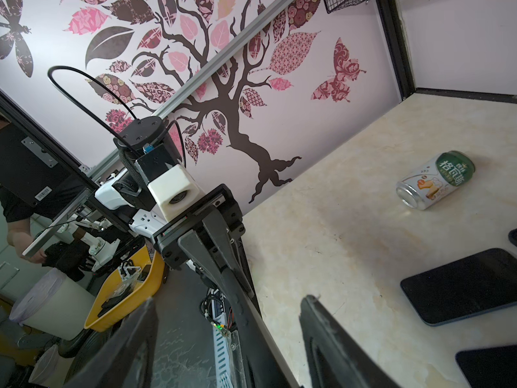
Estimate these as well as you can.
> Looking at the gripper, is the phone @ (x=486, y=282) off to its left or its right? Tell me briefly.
I'd say right.
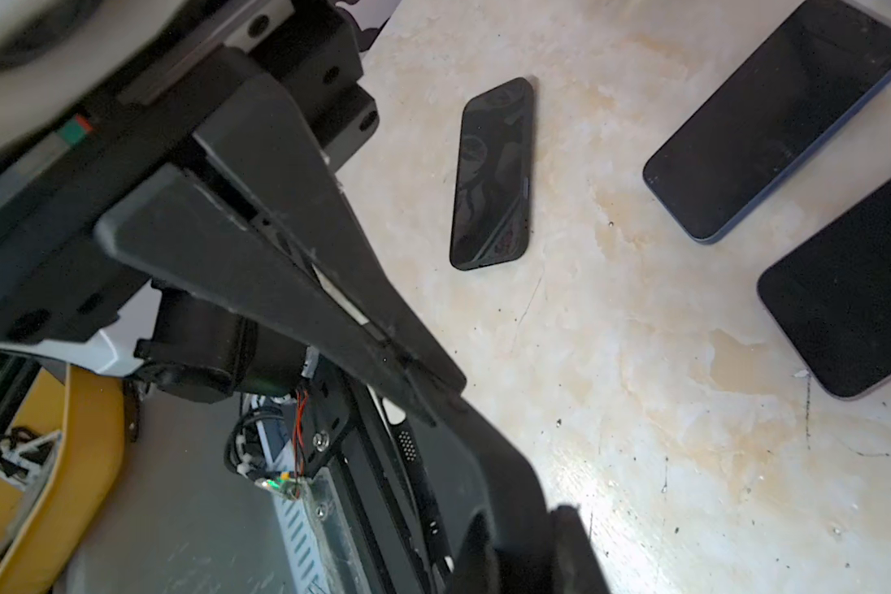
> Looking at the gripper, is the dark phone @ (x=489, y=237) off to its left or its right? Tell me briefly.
I'd say left.
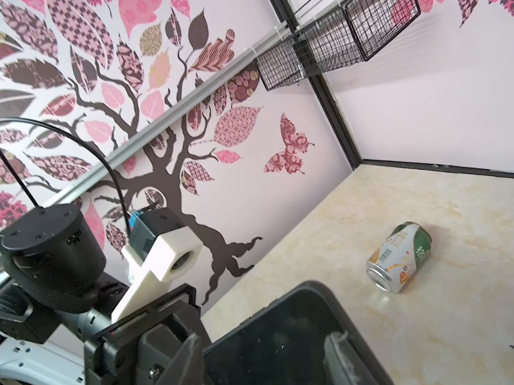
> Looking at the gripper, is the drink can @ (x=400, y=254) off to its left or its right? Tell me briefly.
I'd say right.
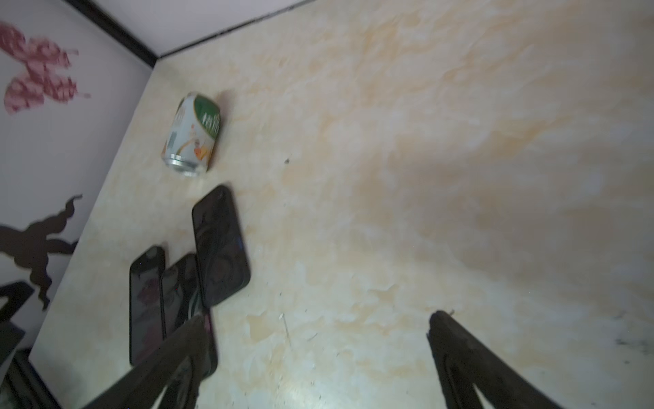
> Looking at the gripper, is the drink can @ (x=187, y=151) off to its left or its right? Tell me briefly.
I'd say left.
